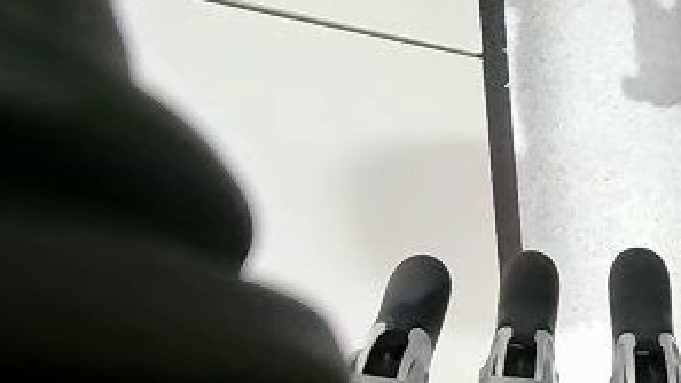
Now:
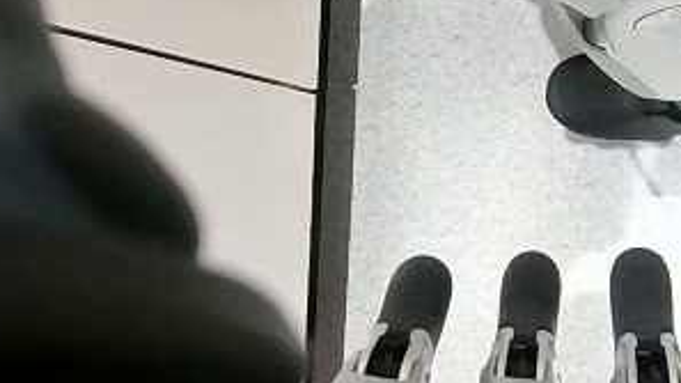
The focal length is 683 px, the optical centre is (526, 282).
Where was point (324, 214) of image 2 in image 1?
[497, 172]
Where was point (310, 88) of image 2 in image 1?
[475, 52]
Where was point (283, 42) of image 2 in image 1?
[443, 5]
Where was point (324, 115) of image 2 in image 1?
[490, 79]
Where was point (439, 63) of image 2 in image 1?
[584, 11]
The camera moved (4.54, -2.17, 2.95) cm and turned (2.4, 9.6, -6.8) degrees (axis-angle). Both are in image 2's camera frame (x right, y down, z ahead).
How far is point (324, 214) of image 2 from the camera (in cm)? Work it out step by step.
Match in image 1: (497, 172)
Lens distortion: small
Without the rotation = (497, 172) rotated by (-2.4, -9.6, 6.8) degrees = (393, 190)
Disparity in x = 393 − 324 = 69 px
Pixels from centre = 393 − 526 = -133 px
Depth = (focal length × move right − pixels from centre × move ahead) / disparity = (683 × 4.54 − (-133) × 2.95) / 69 = (3100.82 − (-392.35)) / 69 = 3493.17 / 69 = 50.6 cm
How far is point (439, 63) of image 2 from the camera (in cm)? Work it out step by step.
Match in image 1: (584, 11)
Lens distortion: small
Without the rotation = (584, 11) rotated by (-2.4, -9.6, 6.8) degrees = (499, 46)
Disparity in x = 499 − 439 = 60 px
Pixels from centre = 499 − 526 = -27 px
Depth = (focal length × move right − pixels from centre × move ahead) / disparity = (683 × 4.54 − (-27) × 2.95) / 60 = (3100.82 − (-79.65)) / 60 = 3180.47 / 60 = 53.0 cm
